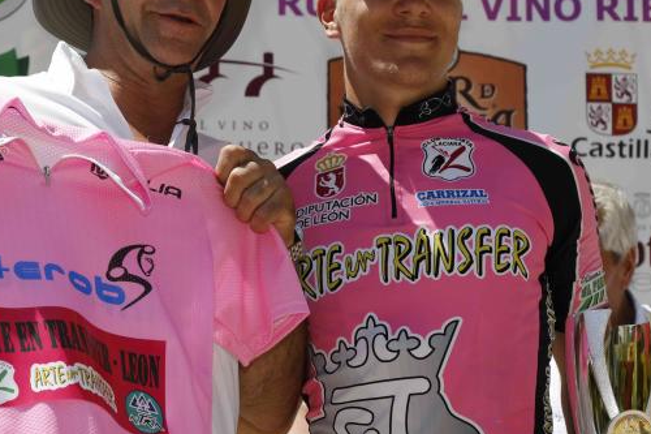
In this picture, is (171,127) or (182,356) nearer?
(182,356)

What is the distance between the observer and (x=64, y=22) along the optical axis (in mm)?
2440

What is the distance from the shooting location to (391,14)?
88.4 inches

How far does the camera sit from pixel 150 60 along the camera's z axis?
219 centimetres

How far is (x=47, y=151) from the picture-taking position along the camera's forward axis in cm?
187

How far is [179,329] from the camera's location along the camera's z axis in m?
1.86

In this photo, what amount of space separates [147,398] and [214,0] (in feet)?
2.46

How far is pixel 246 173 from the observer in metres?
1.93

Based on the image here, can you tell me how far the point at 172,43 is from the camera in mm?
2186

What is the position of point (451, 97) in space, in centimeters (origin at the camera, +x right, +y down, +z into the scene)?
(21, -20, 232)

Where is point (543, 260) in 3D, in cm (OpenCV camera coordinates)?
(35, 7, 217)

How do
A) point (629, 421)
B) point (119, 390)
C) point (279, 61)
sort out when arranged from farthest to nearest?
point (279, 61) → point (629, 421) → point (119, 390)

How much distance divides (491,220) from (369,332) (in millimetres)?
263

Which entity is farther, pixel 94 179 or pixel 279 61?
pixel 279 61

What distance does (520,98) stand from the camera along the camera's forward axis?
372 centimetres

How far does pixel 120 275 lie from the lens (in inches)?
72.2

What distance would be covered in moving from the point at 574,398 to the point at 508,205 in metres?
0.32

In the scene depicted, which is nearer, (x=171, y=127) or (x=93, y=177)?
(x=93, y=177)

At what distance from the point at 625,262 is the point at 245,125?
107 cm

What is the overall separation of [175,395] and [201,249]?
230 millimetres

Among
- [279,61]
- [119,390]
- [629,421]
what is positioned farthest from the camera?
[279,61]

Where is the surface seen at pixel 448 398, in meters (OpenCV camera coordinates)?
(0.19, 0.28, 2.06)

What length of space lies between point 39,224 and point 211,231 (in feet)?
0.84
